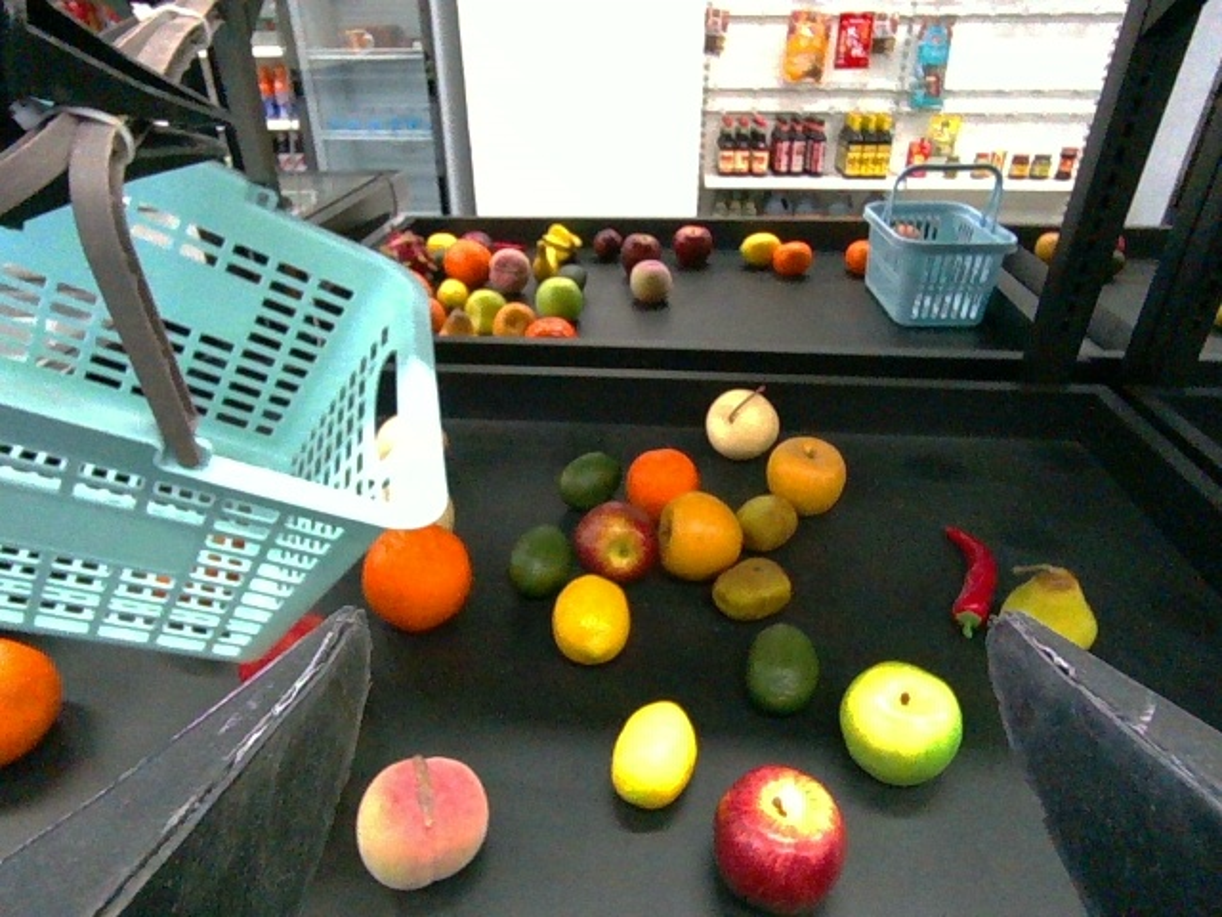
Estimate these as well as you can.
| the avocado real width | 6 centimetres |
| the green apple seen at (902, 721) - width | 9 centimetres |
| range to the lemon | 53 centimetres |
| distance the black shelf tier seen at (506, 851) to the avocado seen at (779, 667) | 25 centimetres |
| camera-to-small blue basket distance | 130 centimetres |
